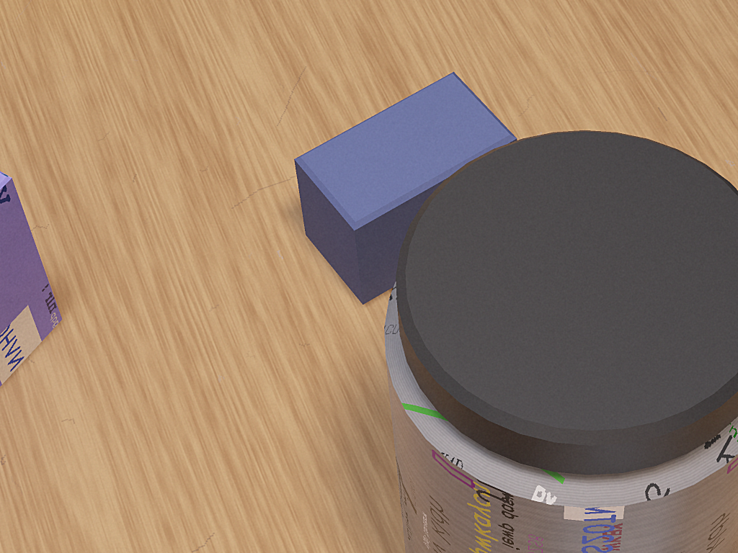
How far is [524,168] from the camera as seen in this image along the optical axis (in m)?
0.37

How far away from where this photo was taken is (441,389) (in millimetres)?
348

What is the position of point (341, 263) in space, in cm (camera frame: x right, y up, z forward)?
(-0.7, 0.4, 49.1)

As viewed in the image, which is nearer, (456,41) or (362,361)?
(362,361)

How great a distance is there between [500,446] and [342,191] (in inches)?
5.49

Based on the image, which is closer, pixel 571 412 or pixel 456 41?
pixel 571 412

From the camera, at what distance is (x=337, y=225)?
1.565 feet

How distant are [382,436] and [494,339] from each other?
0.13 metres

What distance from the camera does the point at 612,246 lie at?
0.36 meters

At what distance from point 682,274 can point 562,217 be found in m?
0.03

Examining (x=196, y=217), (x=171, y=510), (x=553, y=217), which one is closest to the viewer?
(x=553, y=217)

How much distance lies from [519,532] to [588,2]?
9.18 inches

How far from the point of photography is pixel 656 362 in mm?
345

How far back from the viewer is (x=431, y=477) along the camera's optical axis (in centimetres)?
37.3

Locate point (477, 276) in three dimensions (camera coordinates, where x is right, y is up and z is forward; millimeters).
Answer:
(21, 0, 359)

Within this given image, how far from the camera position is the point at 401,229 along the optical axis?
479mm

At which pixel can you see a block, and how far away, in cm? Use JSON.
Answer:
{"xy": [389, 178], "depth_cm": 47.4}

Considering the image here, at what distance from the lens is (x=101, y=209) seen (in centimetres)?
52.0
